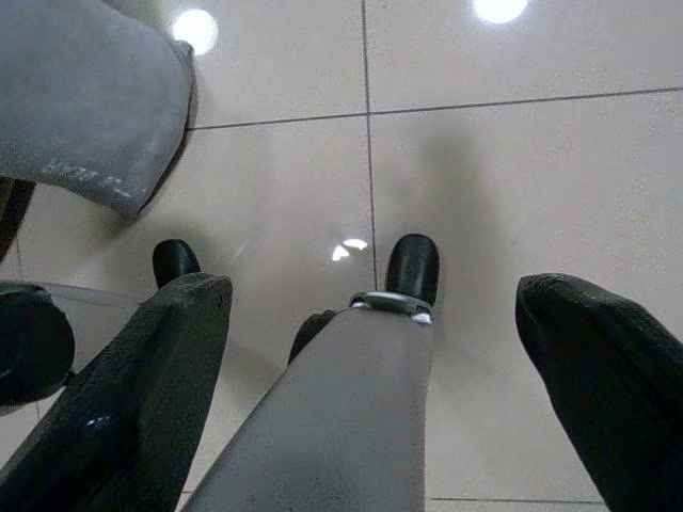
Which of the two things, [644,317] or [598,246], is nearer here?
[644,317]

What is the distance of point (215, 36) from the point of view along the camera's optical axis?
61.3cm

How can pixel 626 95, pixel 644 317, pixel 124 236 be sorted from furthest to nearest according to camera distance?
1. pixel 124 236
2. pixel 626 95
3. pixel 644 317

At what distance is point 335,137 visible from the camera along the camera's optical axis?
0.612 metres

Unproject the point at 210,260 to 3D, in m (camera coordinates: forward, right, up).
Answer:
(0.651, -0.190, -0.013)

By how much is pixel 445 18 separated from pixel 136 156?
450 mm

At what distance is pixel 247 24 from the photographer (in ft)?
1.991

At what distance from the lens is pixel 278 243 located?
25.58 inches

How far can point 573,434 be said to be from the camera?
0.279ft

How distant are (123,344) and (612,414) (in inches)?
3.18

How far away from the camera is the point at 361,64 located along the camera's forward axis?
597mm

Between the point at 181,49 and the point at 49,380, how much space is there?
477mm

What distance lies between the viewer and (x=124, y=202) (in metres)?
0.632

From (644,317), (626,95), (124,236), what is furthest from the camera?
(124,236)

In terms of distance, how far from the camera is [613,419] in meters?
0.072

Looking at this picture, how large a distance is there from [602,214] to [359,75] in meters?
0.386

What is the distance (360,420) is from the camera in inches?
6.11

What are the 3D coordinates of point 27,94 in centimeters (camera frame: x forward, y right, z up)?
(42.3, -30.1, 15.3)

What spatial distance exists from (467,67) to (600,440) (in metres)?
0.590

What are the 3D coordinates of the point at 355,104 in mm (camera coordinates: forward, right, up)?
(604, 25, 206)

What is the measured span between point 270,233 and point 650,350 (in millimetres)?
602

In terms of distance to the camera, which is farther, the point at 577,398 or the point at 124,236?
the point at 124,236
